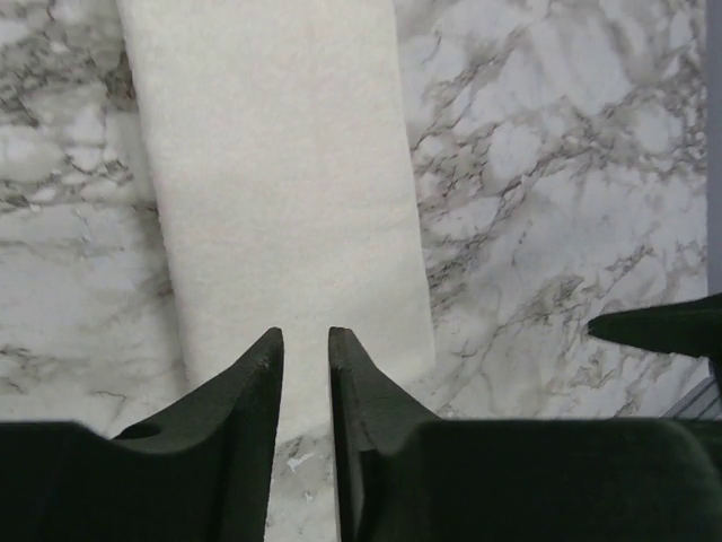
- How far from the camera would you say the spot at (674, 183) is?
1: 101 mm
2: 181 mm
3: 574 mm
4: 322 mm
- 3
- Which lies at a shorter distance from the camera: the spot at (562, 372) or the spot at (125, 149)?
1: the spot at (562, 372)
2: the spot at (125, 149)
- 2
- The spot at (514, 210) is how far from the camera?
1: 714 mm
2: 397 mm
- 2
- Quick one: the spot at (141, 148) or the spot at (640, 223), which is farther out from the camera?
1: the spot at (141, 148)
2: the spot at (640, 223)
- 2
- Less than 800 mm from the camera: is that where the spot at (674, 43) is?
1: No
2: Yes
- 2
